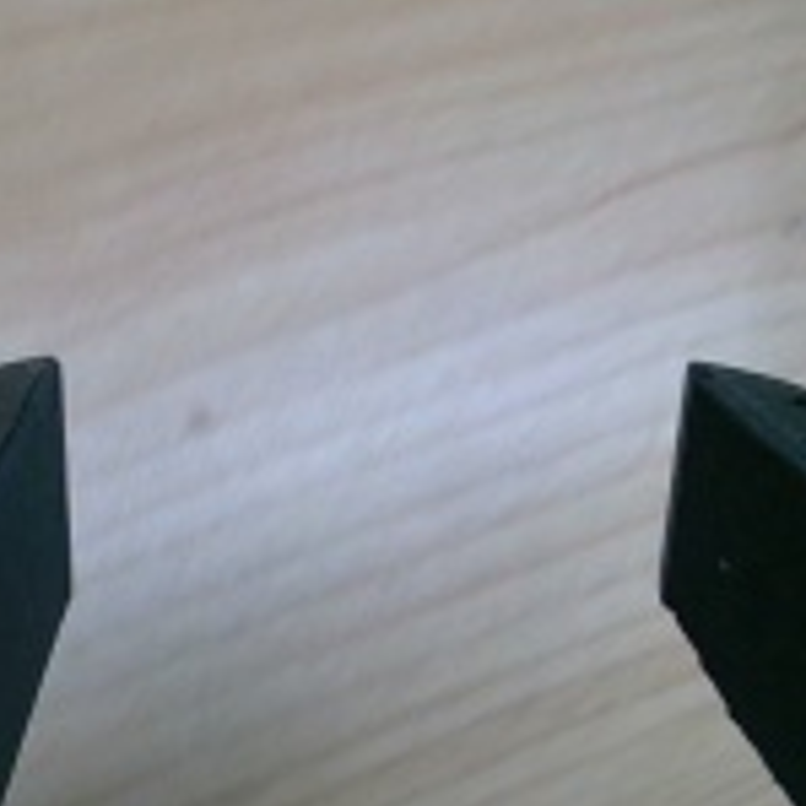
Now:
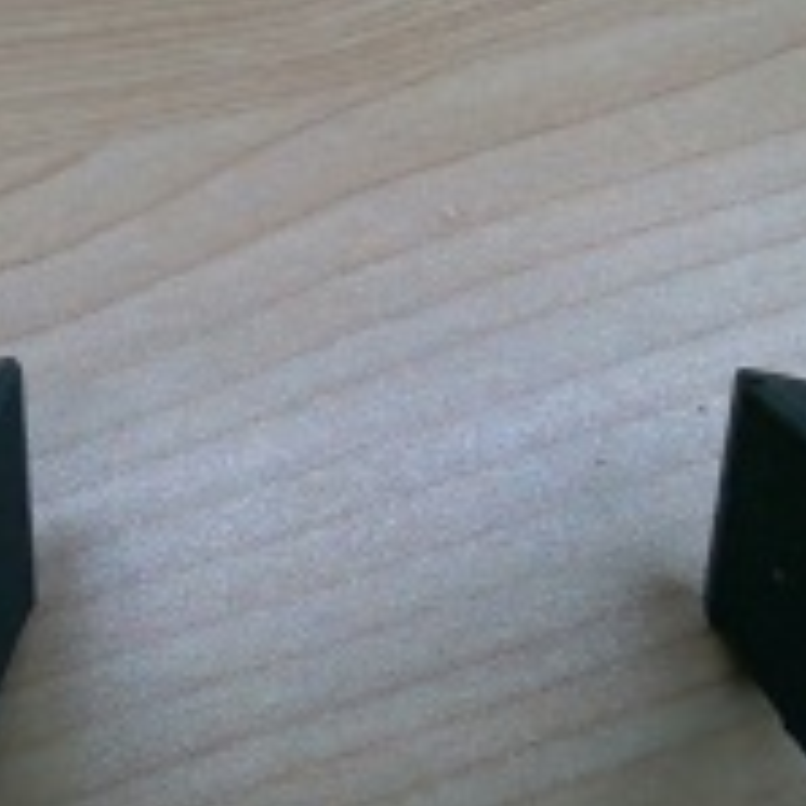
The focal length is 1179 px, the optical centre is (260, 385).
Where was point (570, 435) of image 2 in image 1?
[292, 607]
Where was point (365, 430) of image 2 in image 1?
[129, 611]
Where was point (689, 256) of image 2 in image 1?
[389, 447]
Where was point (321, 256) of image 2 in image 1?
[92, 457]
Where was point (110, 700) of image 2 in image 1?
out of view
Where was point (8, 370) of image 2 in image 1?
on the gripper
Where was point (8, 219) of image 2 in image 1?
out of view
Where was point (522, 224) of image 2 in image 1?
[257, 422]
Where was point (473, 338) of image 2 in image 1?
[216, 526]
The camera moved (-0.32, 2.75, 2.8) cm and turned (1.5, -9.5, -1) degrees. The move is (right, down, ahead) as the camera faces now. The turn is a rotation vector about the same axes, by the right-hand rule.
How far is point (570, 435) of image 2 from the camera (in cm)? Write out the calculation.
In image 1: (292, 607)
Lens distortion: small
Corrected for the turn = (292, 607) rotated by (-1.5, 9.5, 1) degrees = (487, 646)
Parallax in y = 646 - 435 = 211 px
Pixels from centre = 646 - 385 = 261 px
Depth = (focal length * move down - pixels from centre * move ahead) / parallax = (1179 * 2.75 - 261 * 2.8) / 211 = (3242.25 - 730.8) / 211 = 2511.45 / 211 = 11.9 cm
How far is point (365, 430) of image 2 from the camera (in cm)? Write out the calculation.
In image 1: (129, 611)
Lens distortion: small
Corrected for the turn = (129, 611) rotated by (-1.5, 9.5, 1) degrees = (321, 641)
Parallax in y = 641 - 430 = 211 px
Pixels from centre = 641 - 385 = 256 px
Depth = (focal length * move down - pixels from centre * move ahead) / parallax = (1179 * 2.75 - 256 * 2.8) / 211 = (3242.25 - 716.8) / 211 = 2525.45 / 211 = 12.0 cm
